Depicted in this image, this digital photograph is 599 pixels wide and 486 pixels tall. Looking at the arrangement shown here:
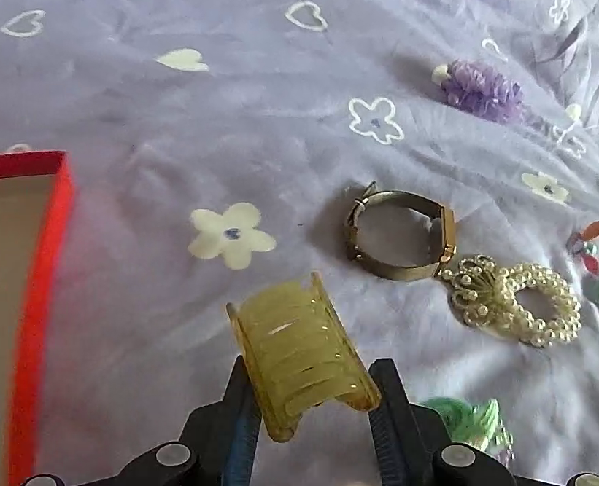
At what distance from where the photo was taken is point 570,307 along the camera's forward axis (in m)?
0.230

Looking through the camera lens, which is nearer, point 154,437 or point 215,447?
point 215,447

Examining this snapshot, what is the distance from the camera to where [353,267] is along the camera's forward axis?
22.7 cm

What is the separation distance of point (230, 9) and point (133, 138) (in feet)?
0.588

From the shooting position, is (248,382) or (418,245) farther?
(418,245)

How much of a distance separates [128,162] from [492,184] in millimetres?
233

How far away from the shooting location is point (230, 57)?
0.311 m

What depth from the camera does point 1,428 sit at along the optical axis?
0.137 meters

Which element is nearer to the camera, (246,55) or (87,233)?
(87,233)

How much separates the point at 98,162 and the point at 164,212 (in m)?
0.055

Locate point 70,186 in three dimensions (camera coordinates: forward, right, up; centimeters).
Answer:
(21.0, -11.8, 3.0)

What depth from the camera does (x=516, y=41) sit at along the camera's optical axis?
483mm

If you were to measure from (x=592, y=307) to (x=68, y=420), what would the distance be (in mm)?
304

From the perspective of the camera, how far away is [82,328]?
0.176m

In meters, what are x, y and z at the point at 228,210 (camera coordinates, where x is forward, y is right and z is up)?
(0.232, -0.037, 0.017)

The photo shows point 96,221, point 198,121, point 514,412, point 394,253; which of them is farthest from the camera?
point 198,121

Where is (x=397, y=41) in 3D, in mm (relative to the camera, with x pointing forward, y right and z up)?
(396, 92, 195)

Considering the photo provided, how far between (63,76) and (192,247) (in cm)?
16.8

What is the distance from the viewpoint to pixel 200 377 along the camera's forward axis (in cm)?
17.5

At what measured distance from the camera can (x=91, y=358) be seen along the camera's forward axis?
16.8cm

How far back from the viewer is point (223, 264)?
0.211 metres

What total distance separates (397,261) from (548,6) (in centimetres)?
47.8

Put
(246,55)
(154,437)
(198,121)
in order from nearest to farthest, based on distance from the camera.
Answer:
(154,437) → (198,121) → (246,55)
